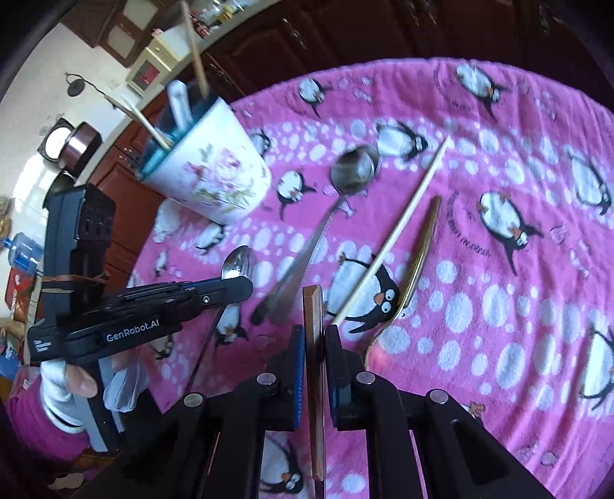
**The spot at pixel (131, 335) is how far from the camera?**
The scene depth at the spot at pixel (131, 335) is 9.3cm.

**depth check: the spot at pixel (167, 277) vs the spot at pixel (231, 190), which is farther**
Between the spot at pixel (167, 277) and the spot at pixel (231, 190), the one lying at greater depth is the spot at pixel (167, 277).

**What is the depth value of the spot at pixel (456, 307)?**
Seen from the camera, the spot at pixel (456, 307) lies at a depth of 11.5cm.

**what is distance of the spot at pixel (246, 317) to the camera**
In camera coordinates, the spot at pixel (246, 317) has a depth of 18.4cm.

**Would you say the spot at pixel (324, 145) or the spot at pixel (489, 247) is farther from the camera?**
Comparing how far the spot at pixel (324, 145) and the spot at pixel (489, 247) are from the camera, the farther is the spot at pixel (324, 145).

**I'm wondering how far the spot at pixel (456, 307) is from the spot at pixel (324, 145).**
The spot at pixel (324, 145) and the spot at pixel (456, 307) sit about 20.3cm from each other.

